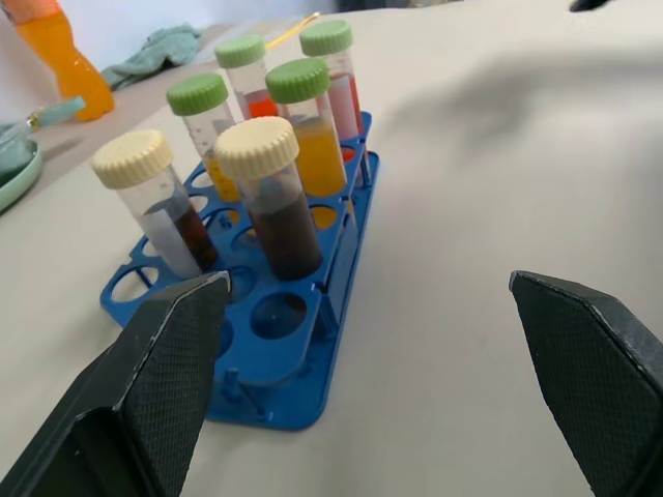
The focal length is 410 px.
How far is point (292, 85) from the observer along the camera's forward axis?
20.4cm

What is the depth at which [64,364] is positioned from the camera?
0.26 meters

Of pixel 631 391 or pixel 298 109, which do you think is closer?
pixel 631 391

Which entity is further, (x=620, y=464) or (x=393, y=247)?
(x=393, y=247)

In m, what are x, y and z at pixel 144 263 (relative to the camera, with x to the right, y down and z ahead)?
(-0.107, 0.009, 0.233)

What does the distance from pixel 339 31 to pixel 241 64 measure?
70 millimetres

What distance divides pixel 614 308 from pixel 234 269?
180mm

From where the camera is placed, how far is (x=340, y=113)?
0.931 feet

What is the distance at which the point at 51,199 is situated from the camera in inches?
17.20

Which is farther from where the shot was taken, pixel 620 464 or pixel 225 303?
pixel 225 303

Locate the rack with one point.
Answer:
(280, 384)

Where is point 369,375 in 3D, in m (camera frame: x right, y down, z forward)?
(0.019, 0.064, 0.206)

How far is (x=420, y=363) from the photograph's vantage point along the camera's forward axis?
0.671 ft

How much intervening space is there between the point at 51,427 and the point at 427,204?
0.880 feet

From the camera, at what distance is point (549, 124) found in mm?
339

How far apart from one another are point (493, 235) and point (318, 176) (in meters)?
0.12

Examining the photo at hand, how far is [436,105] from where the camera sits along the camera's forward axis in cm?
40.1

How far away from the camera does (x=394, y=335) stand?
8.66 inches
